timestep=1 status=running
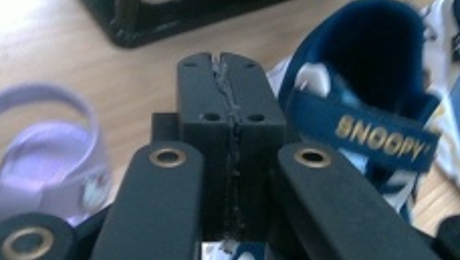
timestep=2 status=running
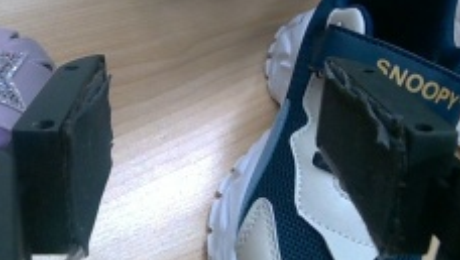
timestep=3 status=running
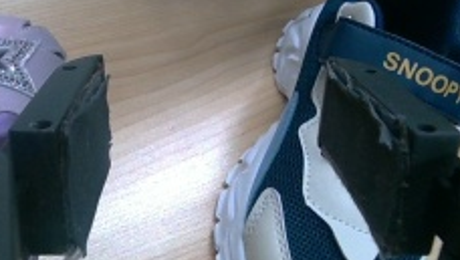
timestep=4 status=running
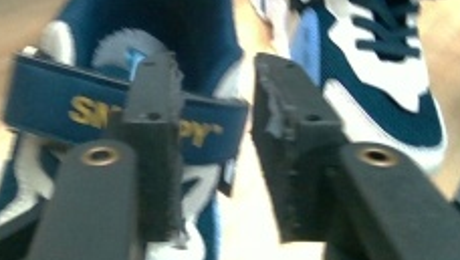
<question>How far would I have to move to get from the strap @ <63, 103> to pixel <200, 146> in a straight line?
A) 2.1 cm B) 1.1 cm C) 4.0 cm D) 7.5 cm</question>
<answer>C</answer>
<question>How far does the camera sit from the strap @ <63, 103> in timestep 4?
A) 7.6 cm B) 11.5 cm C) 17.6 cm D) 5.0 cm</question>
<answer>B</answer>
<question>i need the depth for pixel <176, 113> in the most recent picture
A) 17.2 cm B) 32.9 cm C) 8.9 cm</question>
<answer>C</answer>
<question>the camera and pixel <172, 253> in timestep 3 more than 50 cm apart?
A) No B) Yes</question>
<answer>A</answer>
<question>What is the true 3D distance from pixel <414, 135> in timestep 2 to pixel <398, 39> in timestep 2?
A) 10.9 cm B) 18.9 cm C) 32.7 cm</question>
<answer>B</answer>
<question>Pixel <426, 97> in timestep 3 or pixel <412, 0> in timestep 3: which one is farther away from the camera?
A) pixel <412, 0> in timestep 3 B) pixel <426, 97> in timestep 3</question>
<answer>A</answer>
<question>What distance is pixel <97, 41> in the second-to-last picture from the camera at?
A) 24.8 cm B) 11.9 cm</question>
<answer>A</answer>
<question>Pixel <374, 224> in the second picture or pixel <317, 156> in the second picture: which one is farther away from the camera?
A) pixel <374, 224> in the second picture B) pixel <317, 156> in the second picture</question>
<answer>B</answer>
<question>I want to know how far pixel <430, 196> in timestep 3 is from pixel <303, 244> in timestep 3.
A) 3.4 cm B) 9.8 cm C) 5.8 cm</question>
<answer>B</answer>
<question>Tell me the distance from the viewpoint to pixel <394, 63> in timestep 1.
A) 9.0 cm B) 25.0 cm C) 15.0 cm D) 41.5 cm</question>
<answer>B</answer>
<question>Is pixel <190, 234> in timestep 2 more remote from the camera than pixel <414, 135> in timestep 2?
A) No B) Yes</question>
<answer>B</answer>
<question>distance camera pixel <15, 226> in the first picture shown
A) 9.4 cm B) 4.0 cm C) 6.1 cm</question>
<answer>C</answer>
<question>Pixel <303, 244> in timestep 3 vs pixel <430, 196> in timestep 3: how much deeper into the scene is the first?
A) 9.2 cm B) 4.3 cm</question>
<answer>A</answer>
